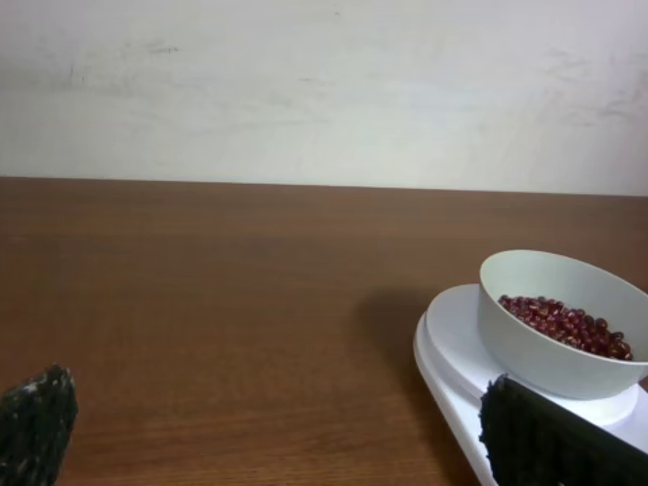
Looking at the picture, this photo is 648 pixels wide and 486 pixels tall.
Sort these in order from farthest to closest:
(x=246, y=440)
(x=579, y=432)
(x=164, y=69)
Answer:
(x=164, y=69) > (x=246, y=440) > (x=579, y=432)

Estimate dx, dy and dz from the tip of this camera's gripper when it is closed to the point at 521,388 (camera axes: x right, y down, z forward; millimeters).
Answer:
(48, -6, -6)

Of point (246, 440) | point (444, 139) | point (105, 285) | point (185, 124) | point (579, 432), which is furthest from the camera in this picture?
point (444, 139)

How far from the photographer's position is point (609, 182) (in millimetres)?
753

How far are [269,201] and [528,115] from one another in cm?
39.9

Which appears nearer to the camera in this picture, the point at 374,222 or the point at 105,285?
the point at 105,285

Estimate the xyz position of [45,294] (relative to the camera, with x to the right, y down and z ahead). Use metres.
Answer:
(-0.240, 0.045, 0.356)

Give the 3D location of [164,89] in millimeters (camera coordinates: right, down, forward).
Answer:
(-203, -194, 538)

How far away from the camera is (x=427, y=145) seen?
653 mm

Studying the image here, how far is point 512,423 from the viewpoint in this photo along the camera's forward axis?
3.49 inches

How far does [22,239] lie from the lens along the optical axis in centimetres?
42.3

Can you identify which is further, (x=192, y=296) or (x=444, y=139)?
(x=444, y=139)

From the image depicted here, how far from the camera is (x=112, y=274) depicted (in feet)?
1.292

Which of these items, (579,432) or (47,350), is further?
(47,350)

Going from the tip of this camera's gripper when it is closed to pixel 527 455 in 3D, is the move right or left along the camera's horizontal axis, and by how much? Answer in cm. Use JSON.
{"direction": "right", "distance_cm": 4.7}

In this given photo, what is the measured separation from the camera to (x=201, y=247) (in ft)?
1.493

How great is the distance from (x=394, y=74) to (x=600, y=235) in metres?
0.350

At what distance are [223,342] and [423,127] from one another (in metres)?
0.442

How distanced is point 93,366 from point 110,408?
0.042 meters

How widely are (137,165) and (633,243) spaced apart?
0.672m

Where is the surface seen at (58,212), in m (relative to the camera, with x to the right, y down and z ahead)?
(-0.306, -0.035, 0.479)

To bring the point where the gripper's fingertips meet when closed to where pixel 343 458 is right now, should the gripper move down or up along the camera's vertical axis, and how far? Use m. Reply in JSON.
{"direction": "down", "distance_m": 0.098}

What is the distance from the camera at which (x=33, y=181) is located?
538 millimetres

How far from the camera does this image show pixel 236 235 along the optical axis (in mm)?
488

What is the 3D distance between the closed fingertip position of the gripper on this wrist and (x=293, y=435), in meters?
0.204

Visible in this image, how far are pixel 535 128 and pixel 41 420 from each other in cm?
72.8

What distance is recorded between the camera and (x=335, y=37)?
550mm
